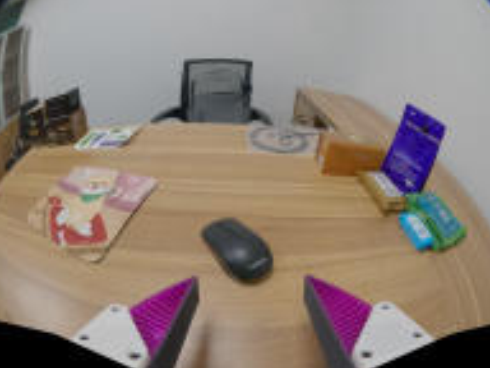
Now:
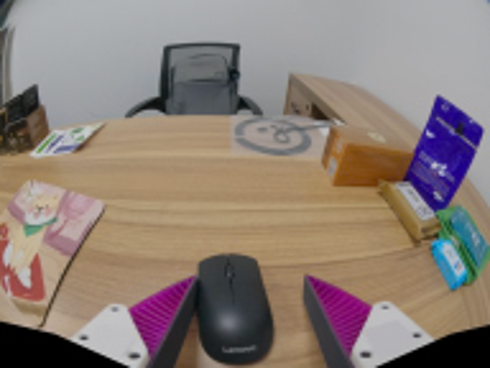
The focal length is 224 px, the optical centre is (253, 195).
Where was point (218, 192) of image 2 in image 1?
[239, 175]
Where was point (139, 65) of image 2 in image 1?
[158, 76]
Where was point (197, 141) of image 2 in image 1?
[222, 142]
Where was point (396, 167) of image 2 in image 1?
[372, 160]
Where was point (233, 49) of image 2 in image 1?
[246, 66]
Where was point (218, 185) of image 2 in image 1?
[239, 170]
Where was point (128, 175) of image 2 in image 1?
[172, 163]
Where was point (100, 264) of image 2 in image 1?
[157, 215]
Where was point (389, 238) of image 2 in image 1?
[362, 209]
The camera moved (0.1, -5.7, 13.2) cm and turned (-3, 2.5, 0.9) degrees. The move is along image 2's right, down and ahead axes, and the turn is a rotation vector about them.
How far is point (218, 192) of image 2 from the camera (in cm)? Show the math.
Match in image 1: (239, 175)
Lens distortion: small
With the camera's turn undone = (239, 175) rotated by (3, -2.5, -0.9) degrees = (229, 163)
Parallax in y = 163 - 192 = -29 px
Pixels from centre = 163 - 195 = -32 px
Depth = (focal length · move down - pixels from centre · move ahead) / parallax = (224 · (-5.7) - (-32) · 13.2) / (-29) = (-1276.8 - (-422.4)) / (-29) = -854.4 / (-29) = 29.5 cm
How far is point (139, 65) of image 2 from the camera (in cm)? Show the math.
Match in image 1: (158, 76)
Lens distortion: too large to triangulate
Estimated depth ≈ 125.5 cm
